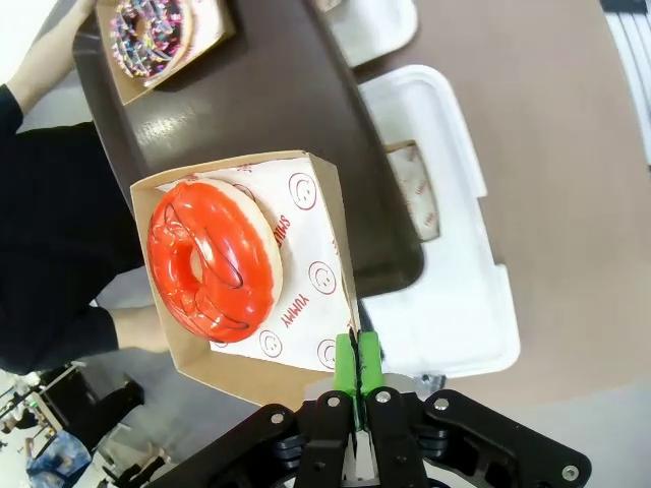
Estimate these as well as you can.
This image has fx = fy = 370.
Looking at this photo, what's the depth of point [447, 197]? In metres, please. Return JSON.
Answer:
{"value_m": 0.457}
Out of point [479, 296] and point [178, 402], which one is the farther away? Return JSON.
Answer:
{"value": "point [178, 402]"}
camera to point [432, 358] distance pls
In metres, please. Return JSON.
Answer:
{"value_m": 0.559}
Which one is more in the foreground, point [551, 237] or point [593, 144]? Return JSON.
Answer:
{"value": "point [593, 144]"}
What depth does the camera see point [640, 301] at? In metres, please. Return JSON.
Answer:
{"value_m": 0.410}
